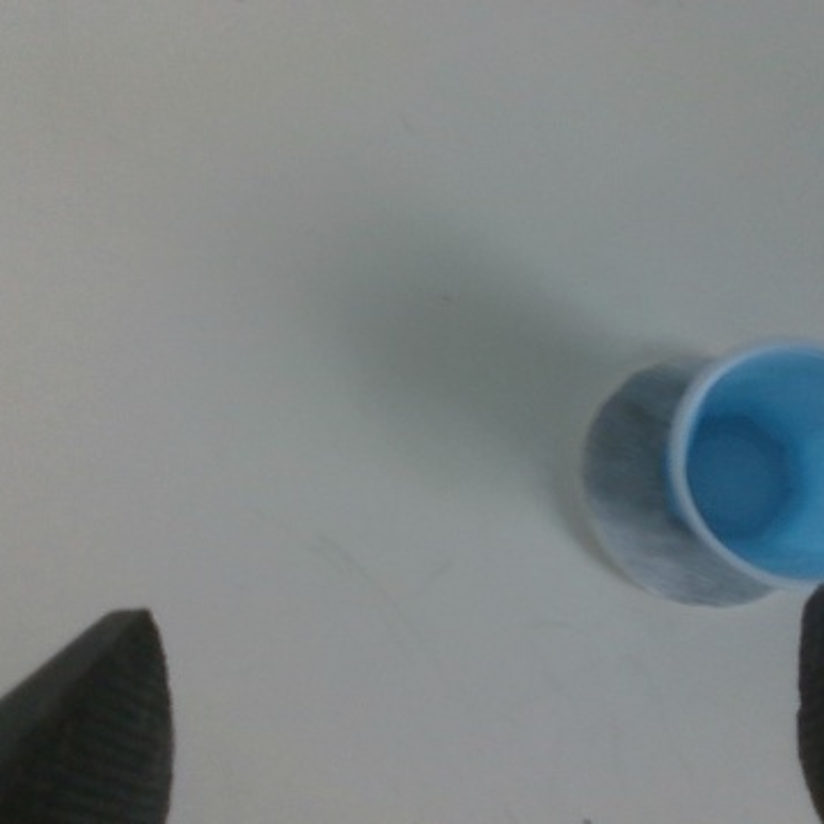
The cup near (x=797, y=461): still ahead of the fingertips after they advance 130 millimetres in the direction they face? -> yep
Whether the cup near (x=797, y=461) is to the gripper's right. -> yep
